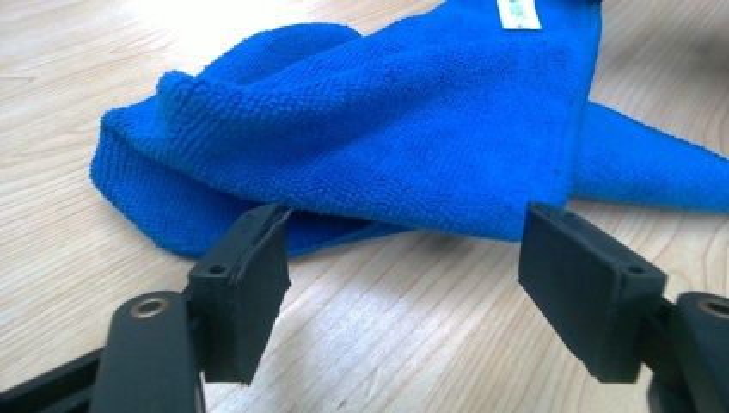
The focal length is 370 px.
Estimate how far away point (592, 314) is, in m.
0.072
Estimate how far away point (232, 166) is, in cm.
11.2
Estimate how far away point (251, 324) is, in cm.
7.3
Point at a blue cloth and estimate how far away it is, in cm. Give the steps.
Pixel: (422, 124)
Edges: (98, 144), (614, 112)
Size in pixels = √((614 - 98)² + (144 - 112)²) = 517 px
Actual size ≈ 21.9 cm
Distance = focal length × actual size / size in pixels = 370 × 21.9 / 517 = 15.7 cm
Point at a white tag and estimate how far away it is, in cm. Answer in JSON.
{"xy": [520, 19], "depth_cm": 20.9}
